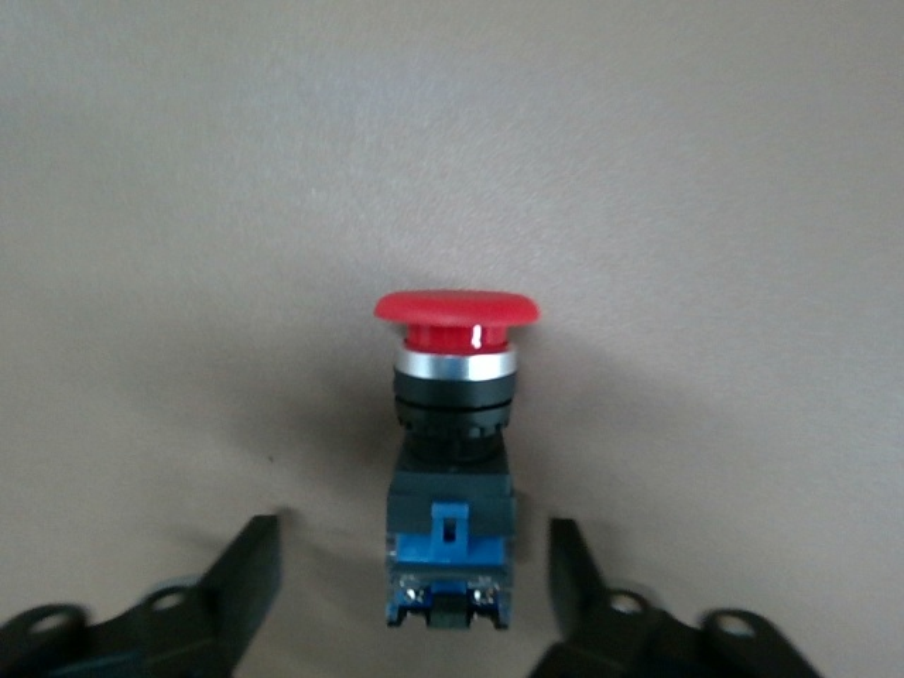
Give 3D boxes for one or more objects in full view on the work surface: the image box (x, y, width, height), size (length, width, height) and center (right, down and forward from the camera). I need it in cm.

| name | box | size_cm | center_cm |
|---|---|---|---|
| red push button switch | [374, 290, 166, 66] | [3.7, 1.4, 3.5] | [0.2, -0.5, 13.5] |

